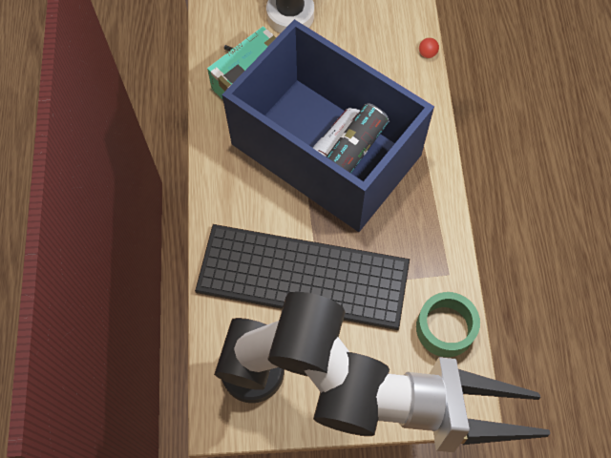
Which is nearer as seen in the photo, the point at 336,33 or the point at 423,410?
the point at 423,410

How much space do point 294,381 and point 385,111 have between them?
505mm

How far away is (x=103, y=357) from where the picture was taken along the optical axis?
5.119 feet

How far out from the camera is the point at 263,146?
1384 mm

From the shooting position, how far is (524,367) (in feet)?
7.116

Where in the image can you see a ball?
(429, 48)

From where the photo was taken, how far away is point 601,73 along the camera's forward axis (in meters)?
2.554

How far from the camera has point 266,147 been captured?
1.375 meters

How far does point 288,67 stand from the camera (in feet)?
4.791

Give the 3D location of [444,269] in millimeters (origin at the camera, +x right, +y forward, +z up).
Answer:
(245, 1375, -72)

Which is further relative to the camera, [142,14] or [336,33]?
[142,14]

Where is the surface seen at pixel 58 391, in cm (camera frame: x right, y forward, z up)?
(-39.9, 126.0, -26.3)

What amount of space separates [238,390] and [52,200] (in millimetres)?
437

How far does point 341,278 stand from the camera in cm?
135.2

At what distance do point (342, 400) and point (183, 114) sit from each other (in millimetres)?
1704

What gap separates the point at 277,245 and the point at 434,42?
51.9cm

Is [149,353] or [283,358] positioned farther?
[149,353]

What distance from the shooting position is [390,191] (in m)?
1.425
